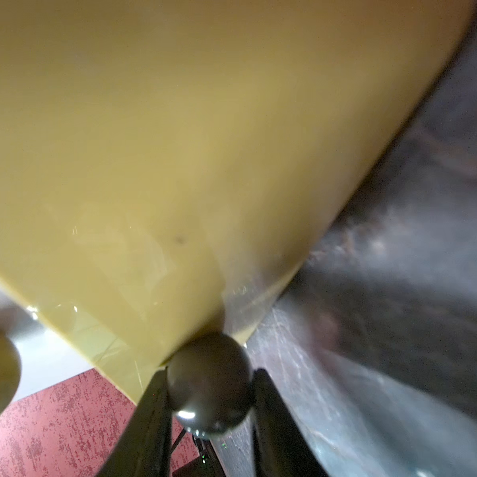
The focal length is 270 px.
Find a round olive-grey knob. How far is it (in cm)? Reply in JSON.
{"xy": [210, 373], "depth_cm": 7.8}
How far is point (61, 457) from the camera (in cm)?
62.5
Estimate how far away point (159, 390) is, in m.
0.082
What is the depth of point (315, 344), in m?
0.090
